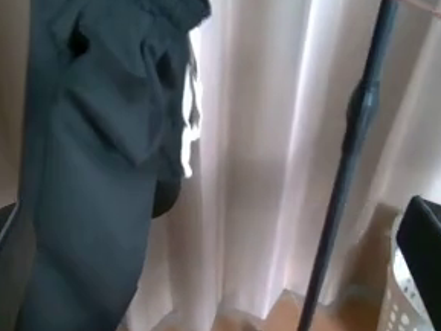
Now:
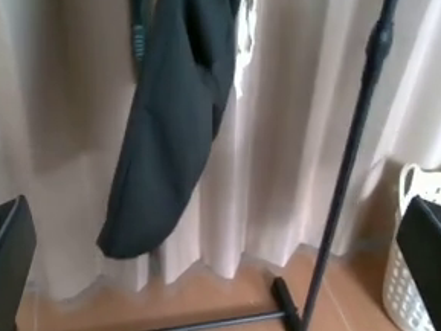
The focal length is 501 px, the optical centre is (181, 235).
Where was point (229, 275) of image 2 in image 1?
[205, 330]
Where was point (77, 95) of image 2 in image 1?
[16, 149]
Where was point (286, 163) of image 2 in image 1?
[263, 216]
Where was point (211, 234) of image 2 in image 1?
[183, 282]
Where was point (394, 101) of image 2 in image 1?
[384, 147]
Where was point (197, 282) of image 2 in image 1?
out of view
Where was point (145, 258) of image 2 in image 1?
hidden
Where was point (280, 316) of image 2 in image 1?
out of view
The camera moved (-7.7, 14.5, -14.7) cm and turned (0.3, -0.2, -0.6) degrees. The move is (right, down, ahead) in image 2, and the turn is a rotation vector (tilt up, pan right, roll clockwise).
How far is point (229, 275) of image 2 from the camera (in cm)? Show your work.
In image 1: (205, 330)
Lens distortion: small
Corrected for the turn = (205, 330) rotated by (-0.3, 0.2, 0.6) degrees = (206, 333)
Disparity in y = 333 - 275 = 58 px
Pixels from centre = 333 - 235 = 98 px
Depth = (focal length * move down - pixels from centre * move ahead) / disparity = (501 * 14.5 - 98 * (-14.7)) / 58 = (7264.5 - (-1440.6)) / 58 = 8705.1 / 58 = 150.1 cm
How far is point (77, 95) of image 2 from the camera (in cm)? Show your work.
In image 1: (16, 149)
Lens distortion: small
Corrected for the turn = (16, 149) rotated by (-0.3, 0.2, 0.6) degrees = (19, 150)
Disparity in x = 19 - 77 = -58 px
Pixels from centre = 19 - 181 = -162 px
Depth = (focal length * move right - pixels from centre * move ahead) / disparity = (501 * (-7.7) - (-162) * (-14.7)) / (-58) = (-3857.7 - 2381.4) / (-58) = -6239.1 / (-58) = 107.6 cm
